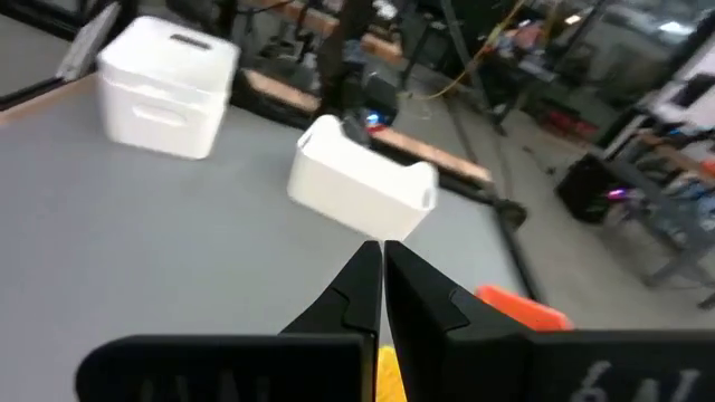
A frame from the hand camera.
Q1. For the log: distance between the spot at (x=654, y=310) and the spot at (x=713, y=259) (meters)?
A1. Roughly 0.917 meters in a straight line.

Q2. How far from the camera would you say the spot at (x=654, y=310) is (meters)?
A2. Around 2.410 meters.

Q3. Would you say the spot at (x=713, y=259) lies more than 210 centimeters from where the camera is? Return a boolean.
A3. True

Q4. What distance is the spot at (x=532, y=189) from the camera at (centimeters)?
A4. 324.0 centimeters from the camera.

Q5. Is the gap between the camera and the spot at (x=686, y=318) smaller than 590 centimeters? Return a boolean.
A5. True

